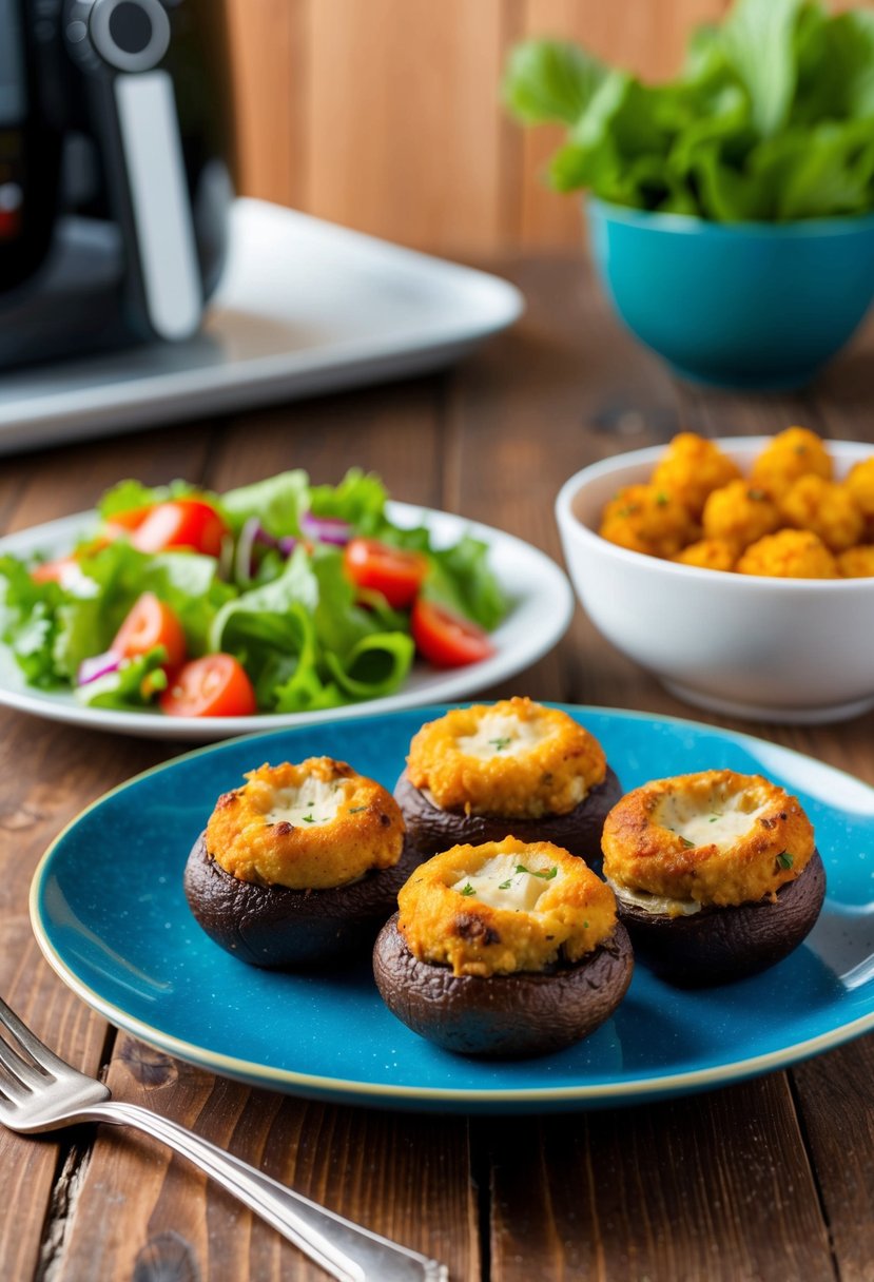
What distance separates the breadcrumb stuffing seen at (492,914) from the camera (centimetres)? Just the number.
56.0
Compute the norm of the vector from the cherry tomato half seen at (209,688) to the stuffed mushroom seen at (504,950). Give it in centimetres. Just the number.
23.7
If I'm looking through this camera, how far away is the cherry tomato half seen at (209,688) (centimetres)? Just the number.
77.0
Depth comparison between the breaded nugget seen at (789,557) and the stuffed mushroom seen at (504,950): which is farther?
breaded nugget
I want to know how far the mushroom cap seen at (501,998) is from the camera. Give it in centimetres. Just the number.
55.4
